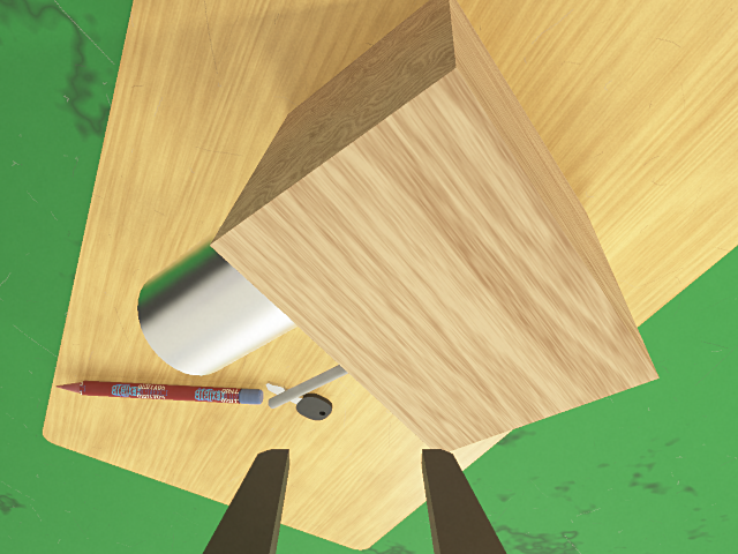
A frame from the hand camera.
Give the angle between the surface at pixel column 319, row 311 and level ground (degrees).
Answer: 0
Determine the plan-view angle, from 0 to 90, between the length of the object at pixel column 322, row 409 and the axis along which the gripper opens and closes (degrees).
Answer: 34
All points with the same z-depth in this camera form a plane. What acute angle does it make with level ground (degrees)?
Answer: 38
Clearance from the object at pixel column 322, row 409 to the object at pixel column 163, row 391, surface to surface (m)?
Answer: 0.004
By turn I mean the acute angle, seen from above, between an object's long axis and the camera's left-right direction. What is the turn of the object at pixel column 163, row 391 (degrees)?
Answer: 2
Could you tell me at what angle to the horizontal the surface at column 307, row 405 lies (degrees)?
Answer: 0
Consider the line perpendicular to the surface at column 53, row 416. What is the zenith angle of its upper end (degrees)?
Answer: 0
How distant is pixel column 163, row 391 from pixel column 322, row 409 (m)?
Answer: 0.095
